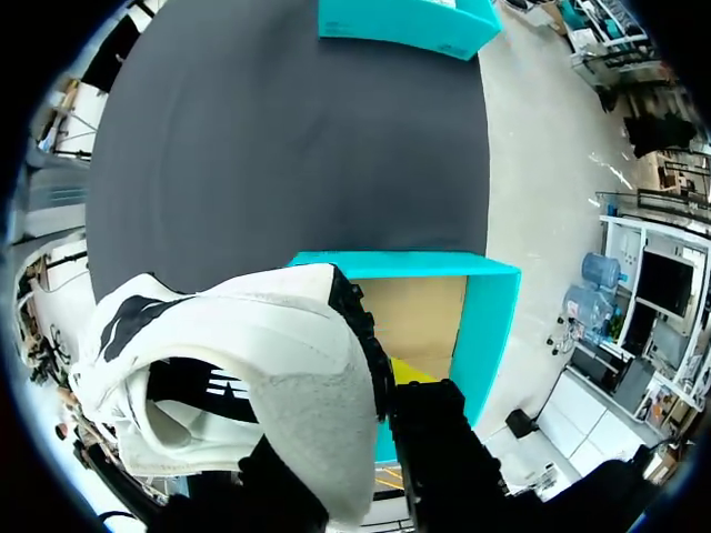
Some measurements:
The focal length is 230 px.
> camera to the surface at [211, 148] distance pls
About 28.3 centimetres.
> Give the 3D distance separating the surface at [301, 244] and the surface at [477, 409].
About 41.0 centimetres.
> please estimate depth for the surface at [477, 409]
About 33.1 centimetres.
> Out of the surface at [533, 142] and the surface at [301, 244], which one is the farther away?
The surface at [533, 142].
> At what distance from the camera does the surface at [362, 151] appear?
About 32.9 centimetres.
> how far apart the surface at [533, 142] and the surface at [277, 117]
About 167.3 centimetres.
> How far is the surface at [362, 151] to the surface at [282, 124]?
About 13.9 centimetres.
